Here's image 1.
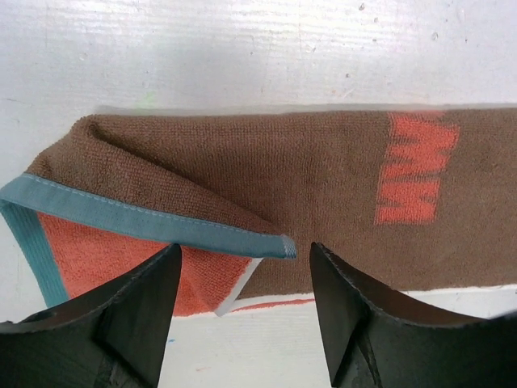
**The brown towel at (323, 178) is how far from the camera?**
It's about 17.4cm away.

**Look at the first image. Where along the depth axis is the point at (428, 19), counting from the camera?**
It's 15.4cm away.

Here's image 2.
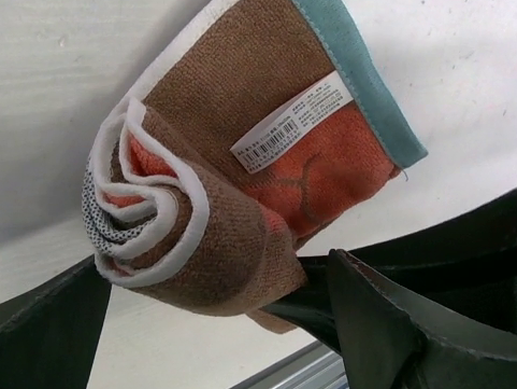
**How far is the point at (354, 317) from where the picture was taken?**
Close to 11.6cm.

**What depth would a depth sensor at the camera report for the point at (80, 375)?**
Depth: 11.5cm.

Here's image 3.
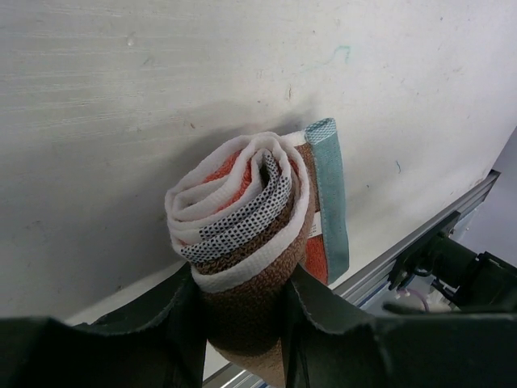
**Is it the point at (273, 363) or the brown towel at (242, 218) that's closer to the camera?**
The brown towel at (242, 218) is nearer the lens.

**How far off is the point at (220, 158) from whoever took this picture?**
It's about 12.1cm away.

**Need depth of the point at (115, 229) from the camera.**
I'd estimate 11.8cm.

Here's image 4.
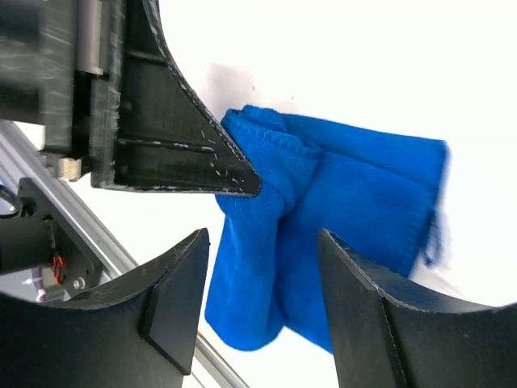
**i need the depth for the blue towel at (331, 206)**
It's 18.8cm away.

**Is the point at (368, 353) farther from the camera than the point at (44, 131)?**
no

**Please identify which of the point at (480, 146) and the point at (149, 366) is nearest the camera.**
The point at (149, 366) is closer.

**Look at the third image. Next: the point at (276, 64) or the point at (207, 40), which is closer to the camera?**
That's the point at (207, 40).

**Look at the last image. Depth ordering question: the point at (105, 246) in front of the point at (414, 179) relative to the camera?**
no

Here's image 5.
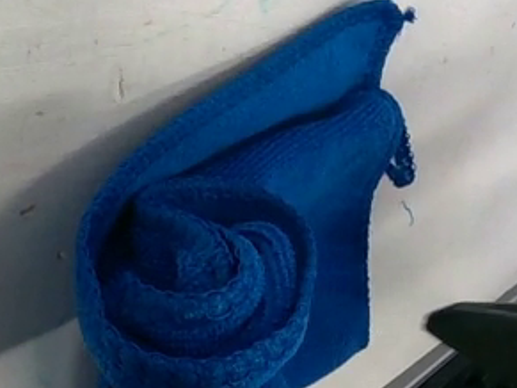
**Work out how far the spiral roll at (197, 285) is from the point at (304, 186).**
The distance is about 5.8cm.

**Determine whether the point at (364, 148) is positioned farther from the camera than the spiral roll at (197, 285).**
yes

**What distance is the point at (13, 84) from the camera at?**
It's 11.5cm away.

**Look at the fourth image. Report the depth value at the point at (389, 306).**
Looks like 6.4cm.

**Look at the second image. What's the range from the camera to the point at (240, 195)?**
It's about 14.9cm away.

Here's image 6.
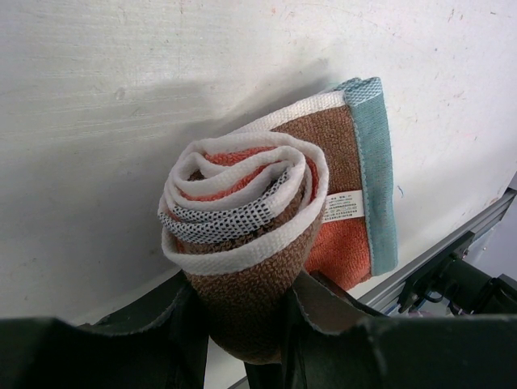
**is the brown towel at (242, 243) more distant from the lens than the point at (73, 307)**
no

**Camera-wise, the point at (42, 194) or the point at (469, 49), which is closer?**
The closer one is the point at (42, 194).

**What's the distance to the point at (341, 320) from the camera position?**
6.7cm.

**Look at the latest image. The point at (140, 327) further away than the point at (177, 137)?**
no

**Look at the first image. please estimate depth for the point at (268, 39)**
Maybe 14.9cm.

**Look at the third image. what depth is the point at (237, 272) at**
It's 10.0cm away.

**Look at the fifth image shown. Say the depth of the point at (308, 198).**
It's roughly 17.9cm from the lens.

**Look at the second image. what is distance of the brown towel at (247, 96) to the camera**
About 16.9cm.

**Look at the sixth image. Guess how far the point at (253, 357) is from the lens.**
Somewhere near 11.4cm.

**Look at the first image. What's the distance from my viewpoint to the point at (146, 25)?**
Its depth is about 14.1cm.

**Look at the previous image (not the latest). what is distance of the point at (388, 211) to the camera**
The camera is 26.1cm from the point at (388, 211).

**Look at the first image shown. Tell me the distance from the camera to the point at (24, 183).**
Roughly 14.1cm.

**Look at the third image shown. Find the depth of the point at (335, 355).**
The camera is 4.5cm from the point at (335, 355).

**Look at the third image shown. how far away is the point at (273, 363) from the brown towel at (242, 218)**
roughly 6.5cm

